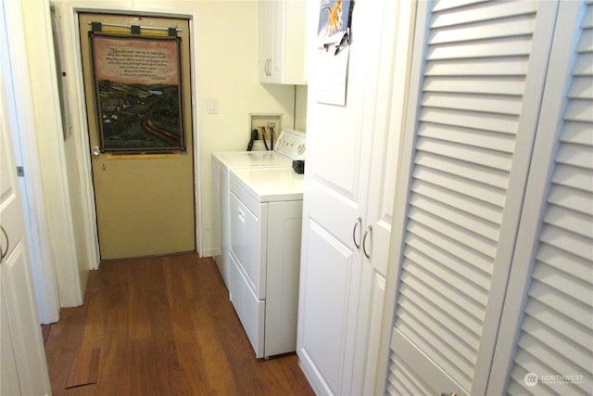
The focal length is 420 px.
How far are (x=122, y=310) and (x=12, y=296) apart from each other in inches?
53.4

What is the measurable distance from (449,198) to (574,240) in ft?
0.80

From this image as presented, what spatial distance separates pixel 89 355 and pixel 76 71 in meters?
1.86

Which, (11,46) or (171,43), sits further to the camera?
(171,43)

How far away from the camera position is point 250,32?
3.19 m

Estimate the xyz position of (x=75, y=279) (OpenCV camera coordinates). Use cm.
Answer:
(-141, 52, 268)

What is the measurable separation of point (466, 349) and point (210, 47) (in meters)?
2.89

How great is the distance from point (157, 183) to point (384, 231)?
251cm

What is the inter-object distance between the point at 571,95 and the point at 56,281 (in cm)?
282

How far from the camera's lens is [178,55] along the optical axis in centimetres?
319

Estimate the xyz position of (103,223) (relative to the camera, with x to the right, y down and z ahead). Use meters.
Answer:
(-1.53, 0.21, 3.32)

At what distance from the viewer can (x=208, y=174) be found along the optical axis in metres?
3.36

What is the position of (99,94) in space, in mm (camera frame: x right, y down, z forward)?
(-1439, -758, 3059)

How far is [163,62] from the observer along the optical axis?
3166 mm

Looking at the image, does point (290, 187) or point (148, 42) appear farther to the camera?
point (148, 42)

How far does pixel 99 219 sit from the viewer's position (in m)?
3.30

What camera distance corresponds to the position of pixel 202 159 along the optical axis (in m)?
3.32

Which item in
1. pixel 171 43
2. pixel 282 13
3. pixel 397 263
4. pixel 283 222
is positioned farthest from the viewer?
pixel 171 43

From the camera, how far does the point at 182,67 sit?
10.6ft

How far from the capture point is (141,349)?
2.33 m

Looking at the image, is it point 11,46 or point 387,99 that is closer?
point 387,99

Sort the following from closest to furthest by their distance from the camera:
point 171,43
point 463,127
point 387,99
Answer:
point 463,127 < point 387,99 < point 171,43

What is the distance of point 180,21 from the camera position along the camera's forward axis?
312cm
